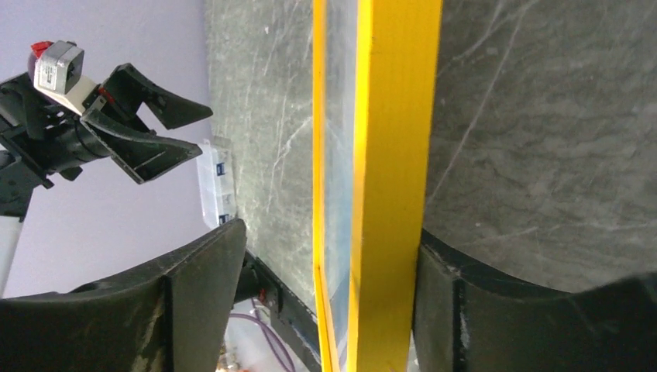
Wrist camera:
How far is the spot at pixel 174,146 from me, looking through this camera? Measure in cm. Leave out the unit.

40.0

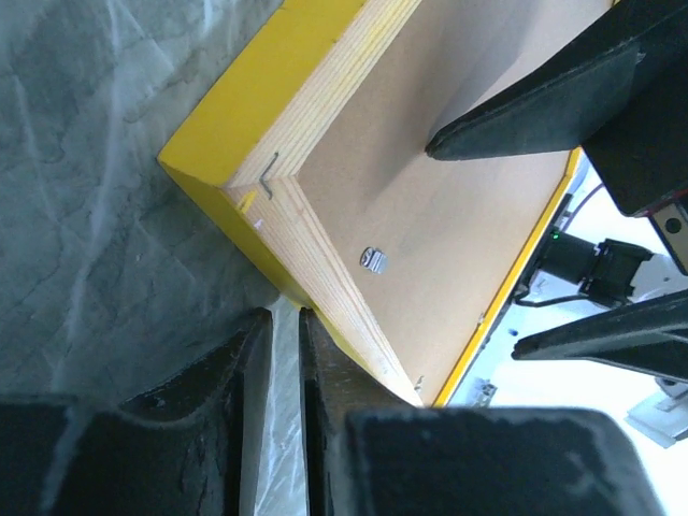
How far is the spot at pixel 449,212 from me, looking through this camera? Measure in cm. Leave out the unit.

23.9

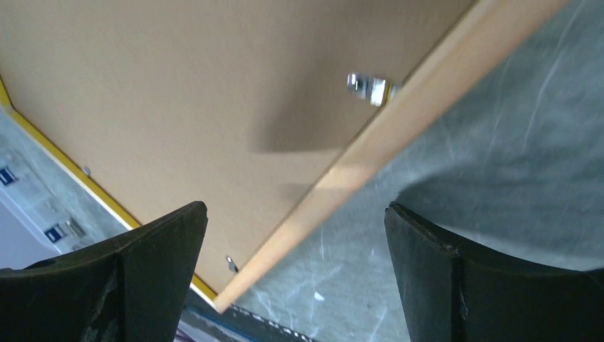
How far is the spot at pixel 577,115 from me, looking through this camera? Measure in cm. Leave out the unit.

9.3

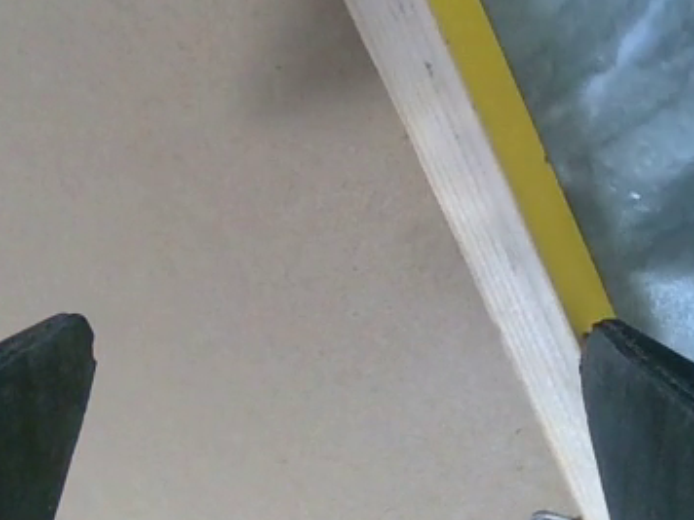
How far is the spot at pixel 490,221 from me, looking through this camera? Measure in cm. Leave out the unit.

16.2

